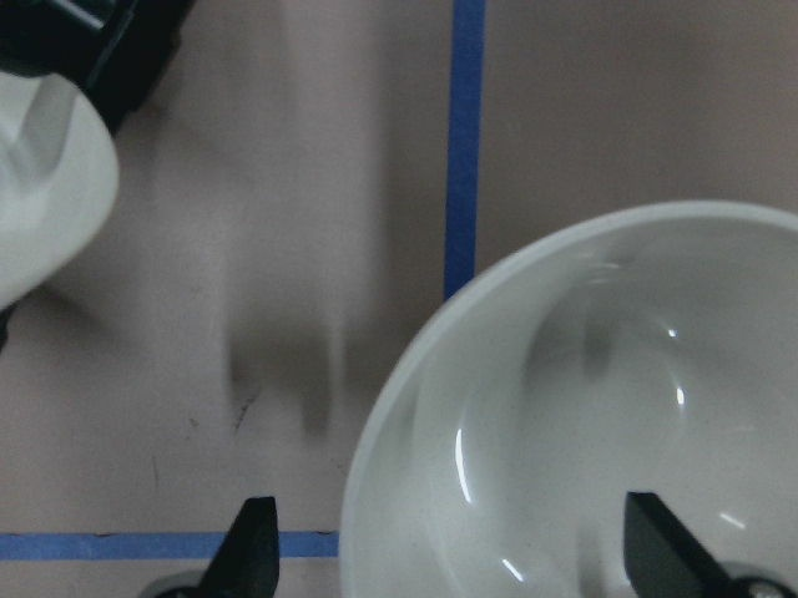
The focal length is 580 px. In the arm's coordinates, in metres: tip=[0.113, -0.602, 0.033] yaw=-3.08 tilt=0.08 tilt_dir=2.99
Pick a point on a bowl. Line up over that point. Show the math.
Bowl: pixel (619, 360)
Spot straight below the gripper: (438, 480)
Gap right in the picture ≈ 0.065 m
Gap up in the picture ≈ 0.031 m
Picture right, in the arm's axes = (cos(yaw), sin(yaw)) = (cos(-3.08), sin(-3.08)) = (-0.998, -0.062)
Picture up, in the arm's axes = (-sin(yaw), cos(yaw)) = (0.062, -0.998)
Move = gap right × picture right + gap up × picture up = 0.065 × (-0.998, -0.062) + 0.031 × (0.062, -0.998) = (-0.063, -0.035) m
Target = tip + move = (0.113, -0.602) + (-0.063, -0.035) = (0.050, -0.637) m
Length of the move = √((-0.063)² + (-0.035)²) = 0.072 m
Lined up before the move (within 0.02 m)? 0.072 ≥ 0.02, so no
